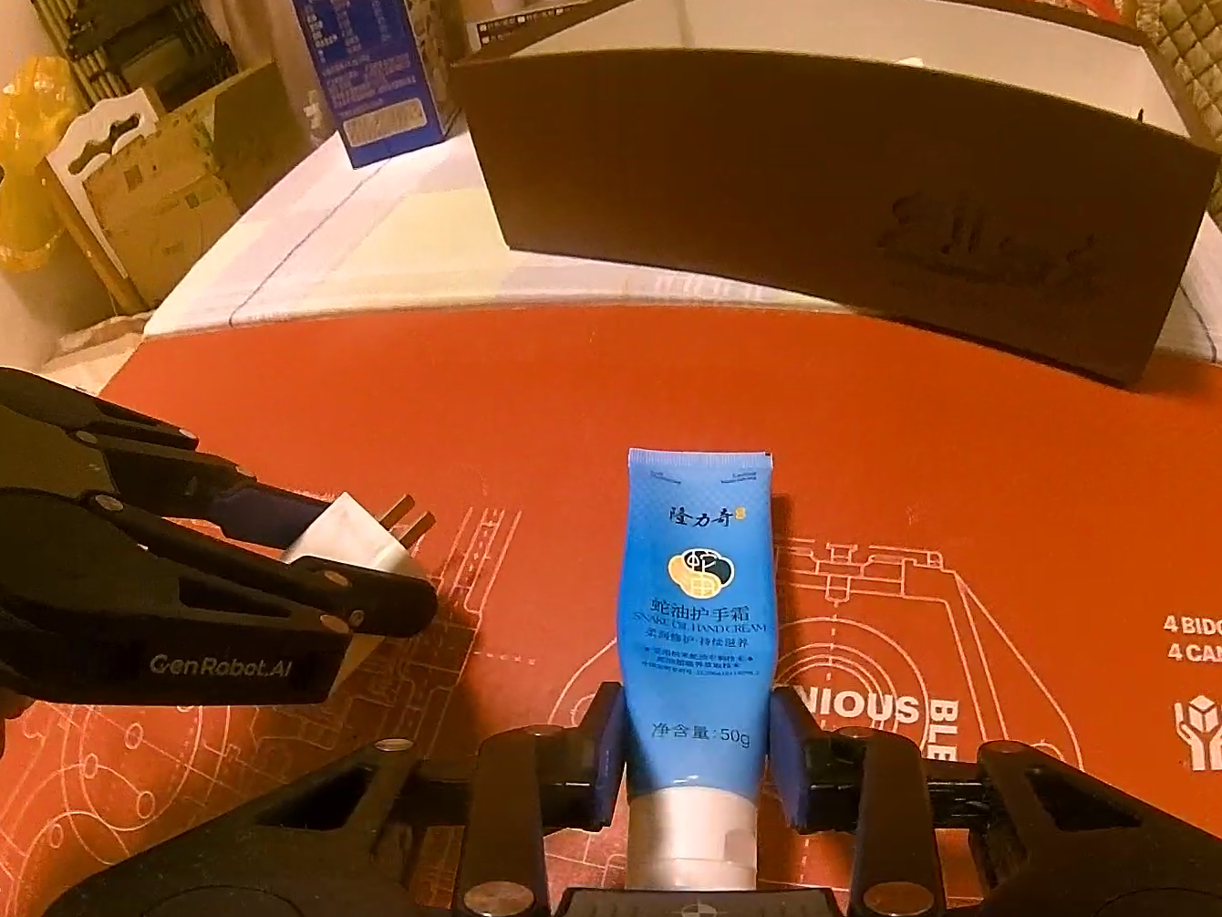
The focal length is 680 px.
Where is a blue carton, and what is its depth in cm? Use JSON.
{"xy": [382, 95], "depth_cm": 43.1}
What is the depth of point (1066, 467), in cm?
23.0
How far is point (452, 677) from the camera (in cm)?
20.6
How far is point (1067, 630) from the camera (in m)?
0.193
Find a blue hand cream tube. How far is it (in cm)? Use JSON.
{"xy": [697, 589], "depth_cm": 15.8}
